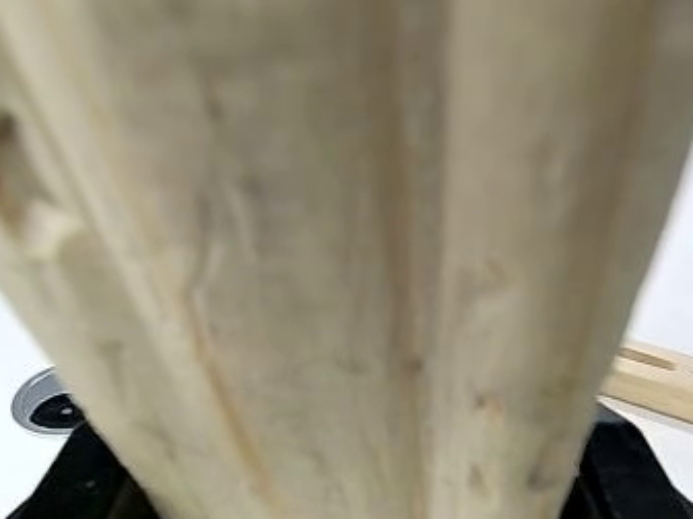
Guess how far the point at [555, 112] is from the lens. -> Around 3.7 cm.
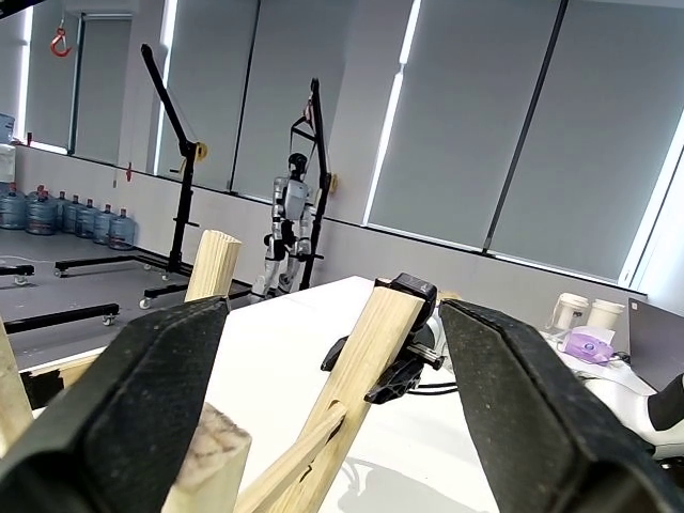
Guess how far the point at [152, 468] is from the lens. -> Around 6.1 cm.
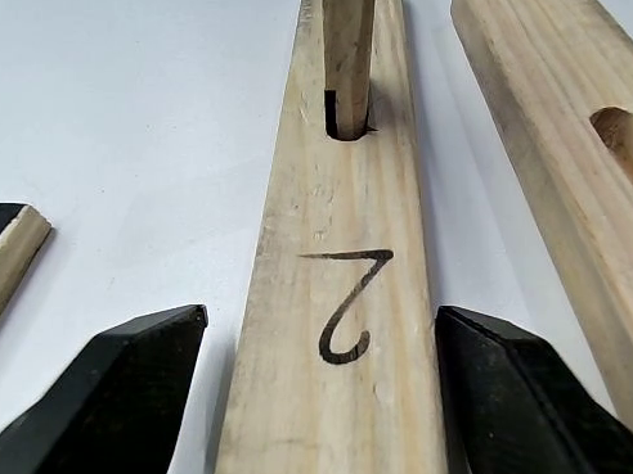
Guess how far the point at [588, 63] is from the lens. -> Around 11.8 cm.
